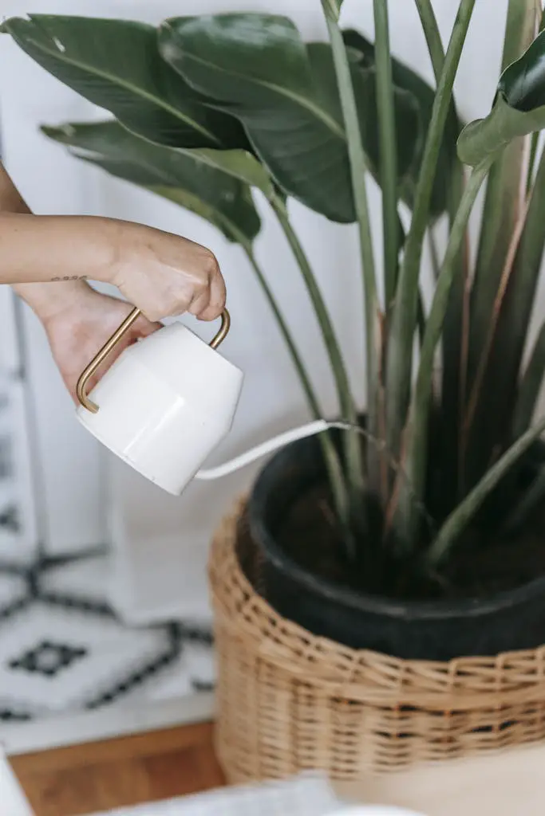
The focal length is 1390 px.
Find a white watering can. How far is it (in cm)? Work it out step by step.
Pixel: (170, 406)
Edge pixels: (81, 374), (321, 431)
Size in pixels = √((321 − 81)² + (431 − 374)²) = 247 px
Real size ≈ 21.6 cm
Distance = focal length × real size ÷ size in pixels = 1390 × 21.6 ÷ 247 = 121.6 cm
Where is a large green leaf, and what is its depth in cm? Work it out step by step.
Pixel: (277, 100)
Edge pixels: (174, 19), (353, 205)
Size in pixels = √((353 − 174)² + (205 − 19)²) = 258 px
Real size ≈ 27.9 cm
Distance = focal length × real size ÷ size in pixels = 1390 × 27.9 ÷ 258 = 150.3 cm
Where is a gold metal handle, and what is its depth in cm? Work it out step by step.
Pixel: (113, 343)
Edge pixels: (77, 381), (228, 312)
Size in pixels = √((228 − 77)² + (381 − 312)²) = 166 px
Real size ≈ 14.6 cm
Distance = focal length × real size ÷ size in pixels = 1390 × 14.6 ÷ 166 = 122.3 cm
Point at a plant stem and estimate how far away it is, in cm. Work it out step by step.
Pixel: (364, 242)
Edge pixels: (327, 5), (380, 487)
Size in pixels = √((380 − 327)² + (487 − 5)²) = 485 px
Real size ≈ 52.3 cm
Distance = focal length × real size ÷ size in pixels = 1390 × 52.3 ÷ 485 = 149.9 cm
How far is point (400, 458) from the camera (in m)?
1.620
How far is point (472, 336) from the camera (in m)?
1.676
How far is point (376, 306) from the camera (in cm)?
157.2
